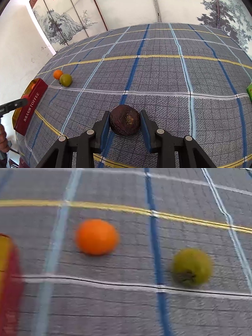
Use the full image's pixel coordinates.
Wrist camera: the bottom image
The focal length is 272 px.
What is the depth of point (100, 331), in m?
0.214
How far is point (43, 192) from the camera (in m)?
0.322
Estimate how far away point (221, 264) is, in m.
0.283
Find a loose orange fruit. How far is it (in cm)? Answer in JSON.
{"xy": [98, 236], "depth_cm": 24.6}
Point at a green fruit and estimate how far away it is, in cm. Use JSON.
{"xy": [192, 266], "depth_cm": 23.6}
